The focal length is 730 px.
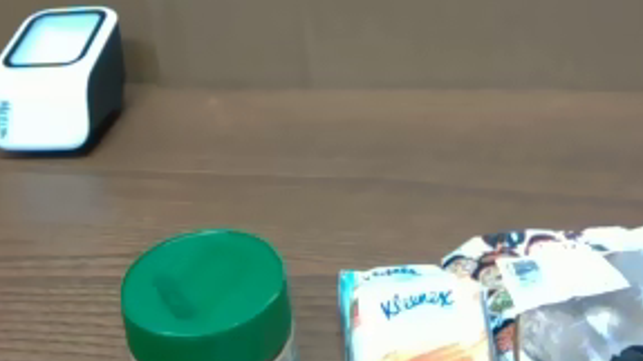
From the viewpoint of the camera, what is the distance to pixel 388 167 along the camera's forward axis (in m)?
0.514

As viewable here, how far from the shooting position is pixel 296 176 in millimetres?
510

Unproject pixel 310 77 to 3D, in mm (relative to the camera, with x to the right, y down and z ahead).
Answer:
(-11, -92, 645)

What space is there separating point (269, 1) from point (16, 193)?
26.2cm

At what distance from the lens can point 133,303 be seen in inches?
10.68

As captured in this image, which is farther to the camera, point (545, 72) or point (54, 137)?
point (545, 72)

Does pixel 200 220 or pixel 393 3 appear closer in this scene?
pixel 200 220

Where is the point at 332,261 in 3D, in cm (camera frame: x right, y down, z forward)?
(0.5, 4.5, 42.6)

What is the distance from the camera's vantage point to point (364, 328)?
0.295 metres

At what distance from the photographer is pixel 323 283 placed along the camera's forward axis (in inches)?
16.08

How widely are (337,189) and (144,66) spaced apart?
11.12 inches

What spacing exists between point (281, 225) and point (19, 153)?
25.1cm

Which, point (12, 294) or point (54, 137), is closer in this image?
point (12, 294)

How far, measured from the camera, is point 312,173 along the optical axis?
512mm

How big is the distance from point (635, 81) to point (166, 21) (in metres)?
0.397

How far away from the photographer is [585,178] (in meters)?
0.482

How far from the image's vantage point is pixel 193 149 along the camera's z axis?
55.9cm

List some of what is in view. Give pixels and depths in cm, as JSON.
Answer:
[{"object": "green-lidded jar", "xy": [209, 355], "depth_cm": 26.1}, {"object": "scanner", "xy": [52, 81], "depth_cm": 53.7}]
